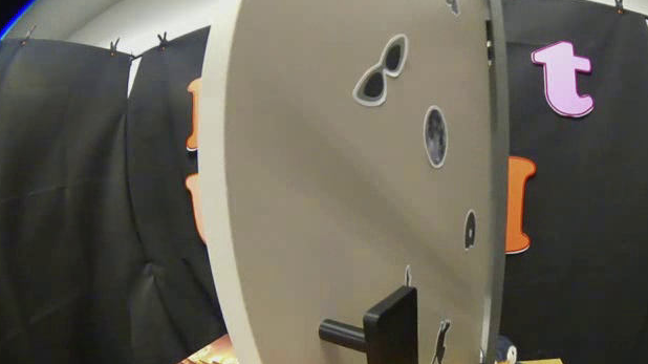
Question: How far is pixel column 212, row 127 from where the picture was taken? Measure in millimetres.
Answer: Looks like 103 millimetres.

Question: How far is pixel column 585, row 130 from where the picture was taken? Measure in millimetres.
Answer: Looks like 686 millimetres.

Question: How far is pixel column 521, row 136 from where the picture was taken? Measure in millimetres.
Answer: Looks like 749 millimetres.

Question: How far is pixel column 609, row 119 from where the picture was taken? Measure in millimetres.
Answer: Looks like 659 millimetres.

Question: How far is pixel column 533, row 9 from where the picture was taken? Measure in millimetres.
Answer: Looks like 732 millimetres.

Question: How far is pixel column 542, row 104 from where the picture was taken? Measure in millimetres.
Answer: Looks like 727 millimetres.

